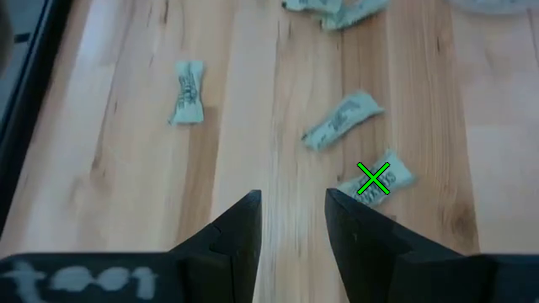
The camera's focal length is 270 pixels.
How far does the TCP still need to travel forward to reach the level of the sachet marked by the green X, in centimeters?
Around 6.0 cm.
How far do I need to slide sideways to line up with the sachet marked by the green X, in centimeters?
5.4 cm right.
